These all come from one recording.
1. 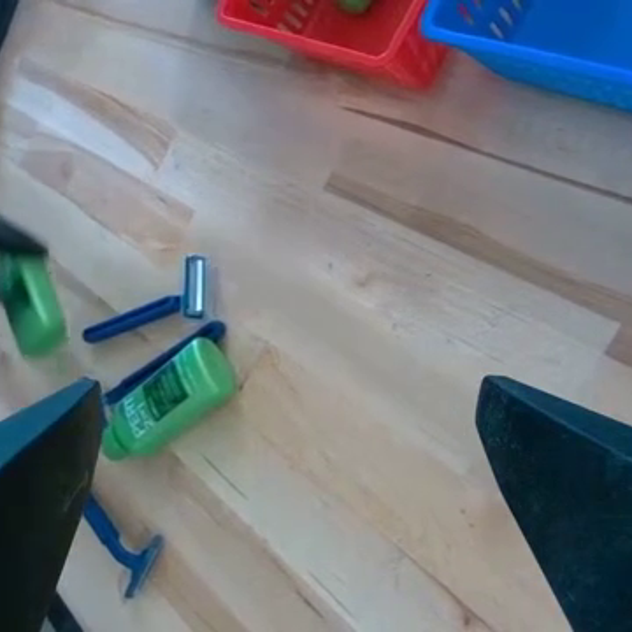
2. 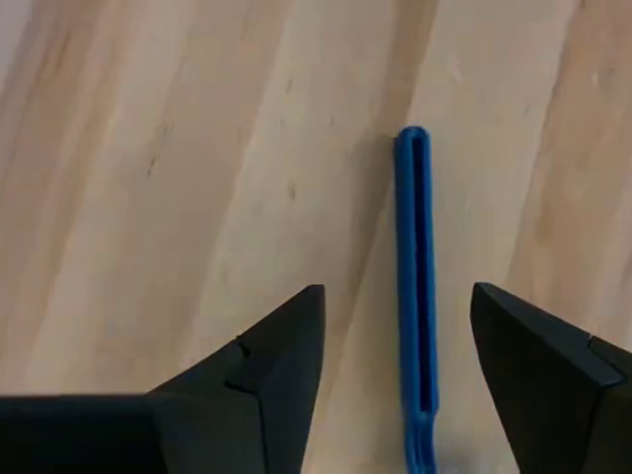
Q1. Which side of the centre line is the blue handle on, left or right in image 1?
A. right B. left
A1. B

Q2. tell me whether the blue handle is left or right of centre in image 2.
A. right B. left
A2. A

